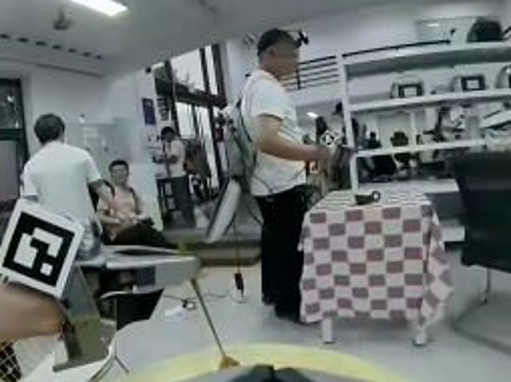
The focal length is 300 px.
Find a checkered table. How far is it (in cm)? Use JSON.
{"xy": [373, 254], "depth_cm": 145.6}
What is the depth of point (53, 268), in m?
0.22
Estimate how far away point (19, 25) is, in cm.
239.2
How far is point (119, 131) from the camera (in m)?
4.27
